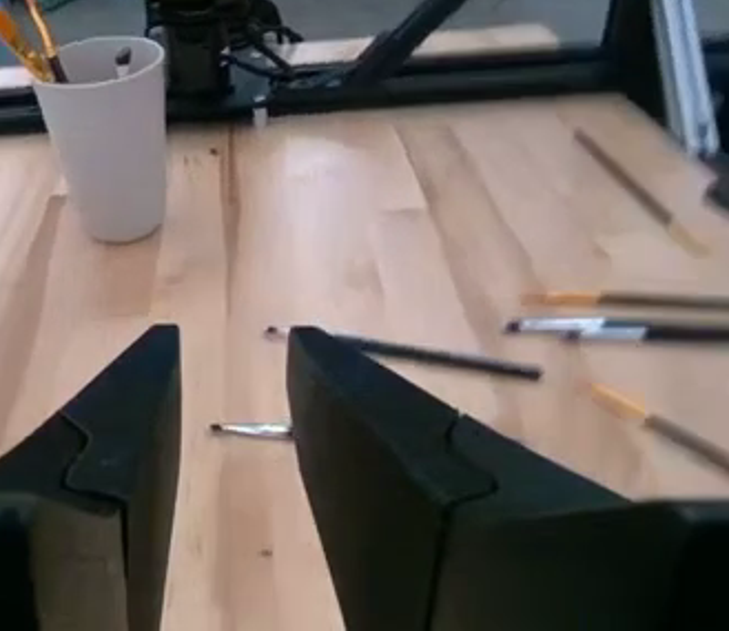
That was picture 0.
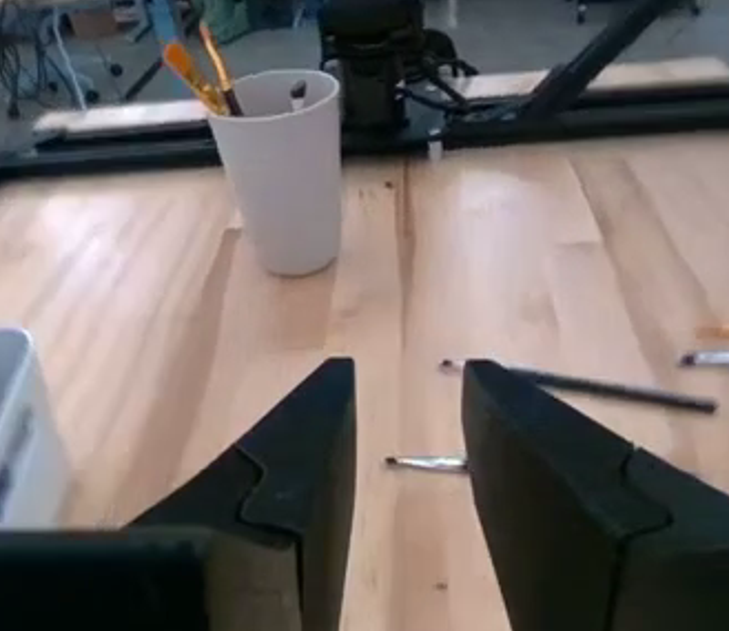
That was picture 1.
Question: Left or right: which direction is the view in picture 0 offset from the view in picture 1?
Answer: Right.

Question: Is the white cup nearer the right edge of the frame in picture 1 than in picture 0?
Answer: Yes.

